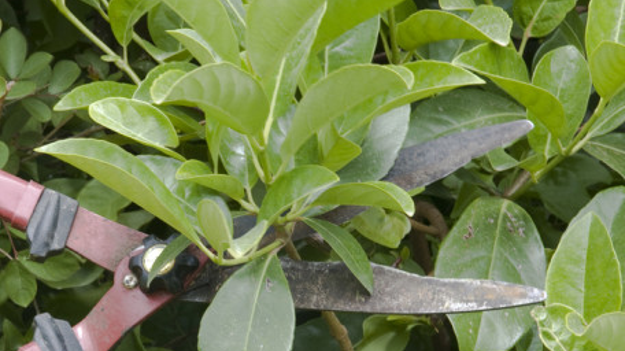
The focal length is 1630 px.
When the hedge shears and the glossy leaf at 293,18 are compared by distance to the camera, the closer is the glossy leaf.
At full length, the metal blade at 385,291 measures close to 8 in.
